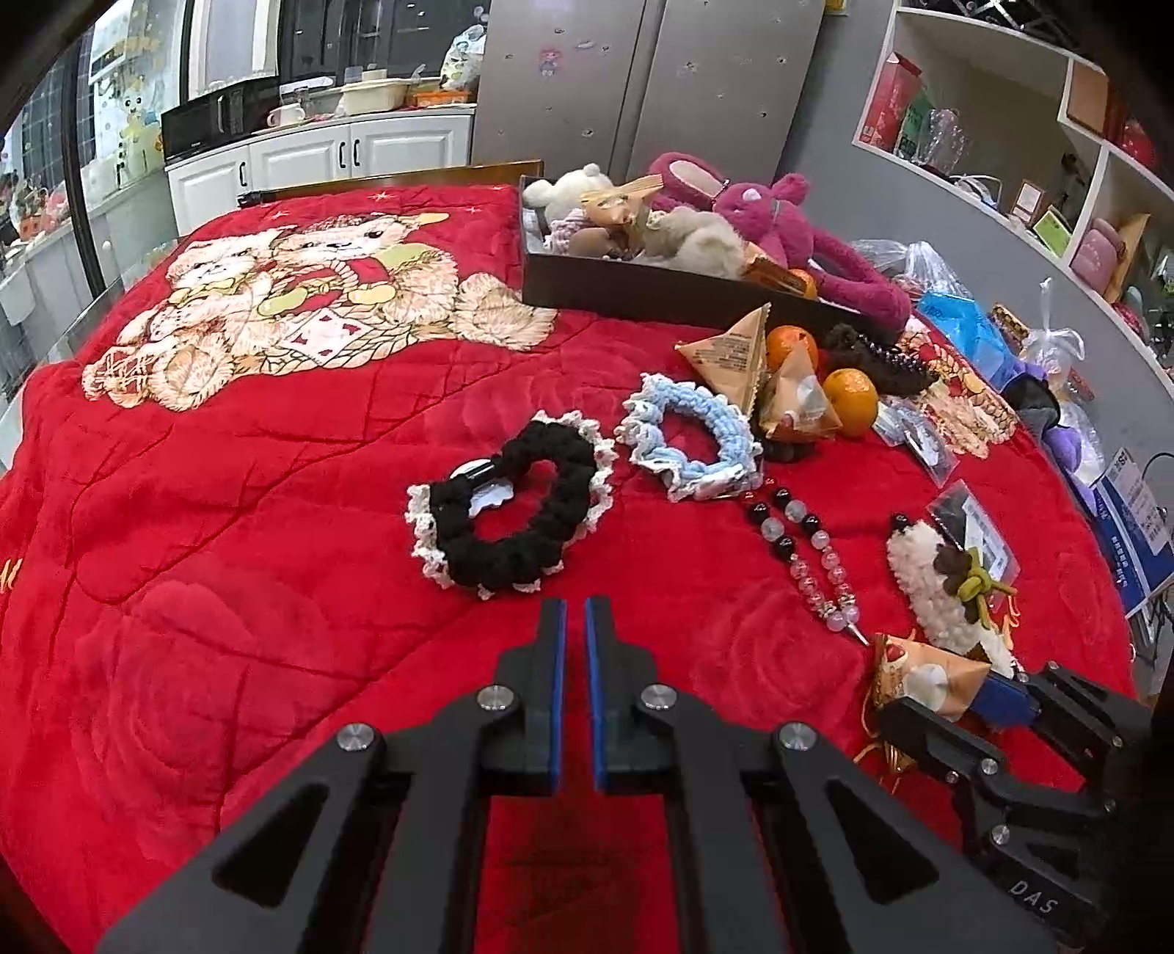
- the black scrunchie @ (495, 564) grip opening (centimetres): 5.5
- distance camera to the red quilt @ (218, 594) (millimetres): 120
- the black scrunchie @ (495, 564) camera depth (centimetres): 13.1
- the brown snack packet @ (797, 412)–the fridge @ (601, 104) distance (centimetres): 120.8
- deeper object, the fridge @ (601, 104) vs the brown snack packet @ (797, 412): fridge
